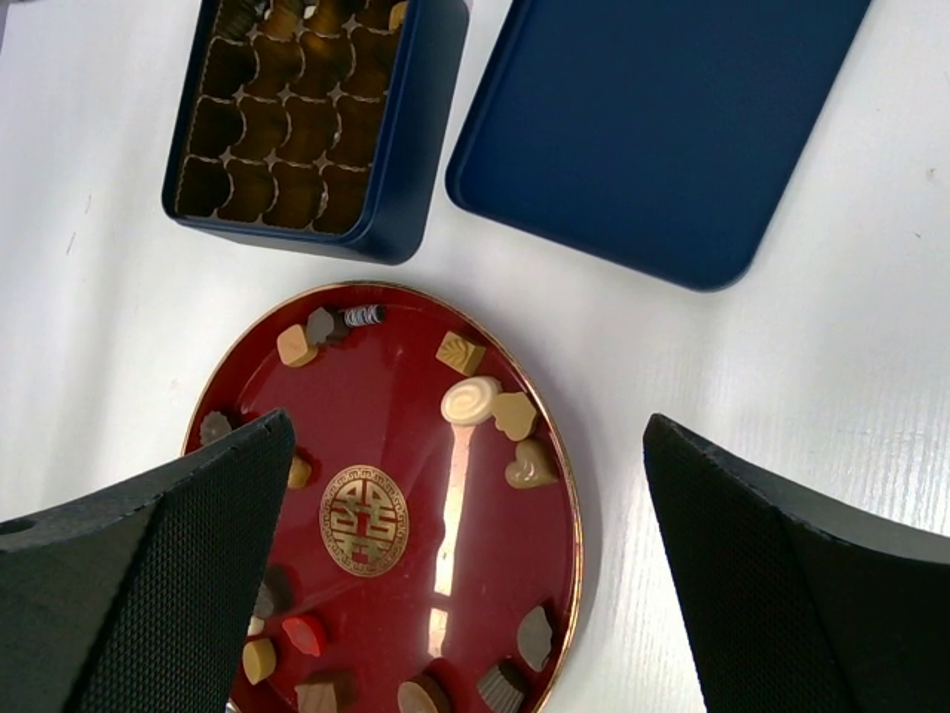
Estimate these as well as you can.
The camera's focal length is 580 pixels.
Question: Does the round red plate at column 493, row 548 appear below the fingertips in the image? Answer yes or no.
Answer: yes

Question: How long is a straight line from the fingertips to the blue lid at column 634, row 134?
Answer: approximately 24.0 centimetres

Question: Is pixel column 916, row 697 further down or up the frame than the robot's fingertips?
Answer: down

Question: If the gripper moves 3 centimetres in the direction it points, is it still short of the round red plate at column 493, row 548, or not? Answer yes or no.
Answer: yes

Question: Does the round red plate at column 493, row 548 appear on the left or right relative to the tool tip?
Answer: right

